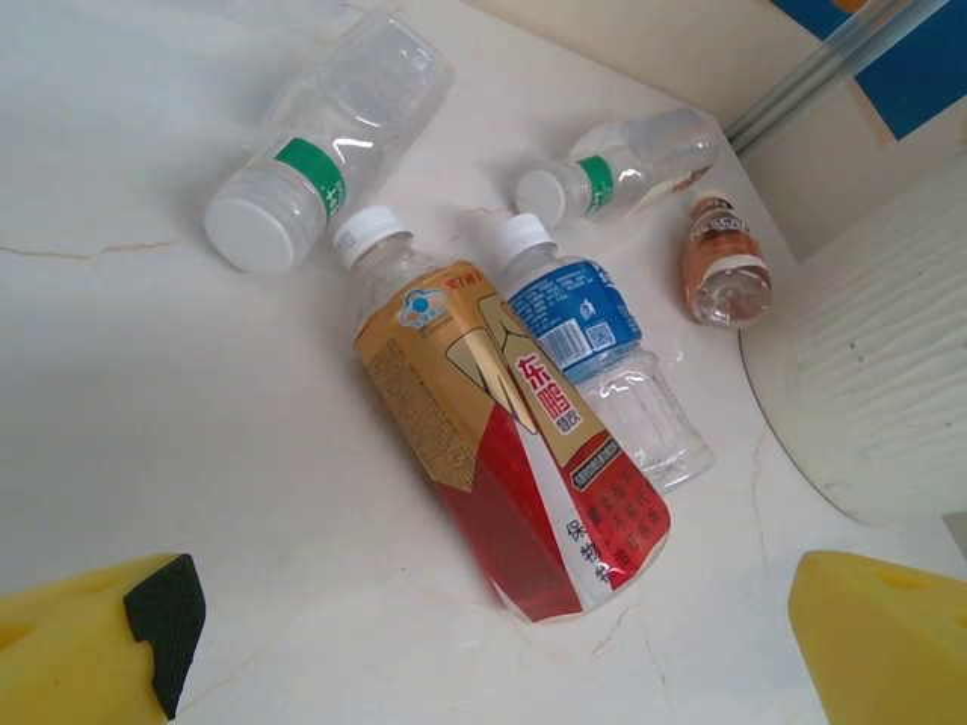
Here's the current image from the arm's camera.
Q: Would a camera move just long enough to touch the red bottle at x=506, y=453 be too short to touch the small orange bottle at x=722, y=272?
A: yes
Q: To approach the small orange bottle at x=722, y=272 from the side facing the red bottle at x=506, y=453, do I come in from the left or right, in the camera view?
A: left
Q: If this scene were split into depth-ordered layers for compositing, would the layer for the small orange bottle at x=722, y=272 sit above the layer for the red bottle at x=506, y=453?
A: no
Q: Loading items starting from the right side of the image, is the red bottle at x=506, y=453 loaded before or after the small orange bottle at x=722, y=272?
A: after
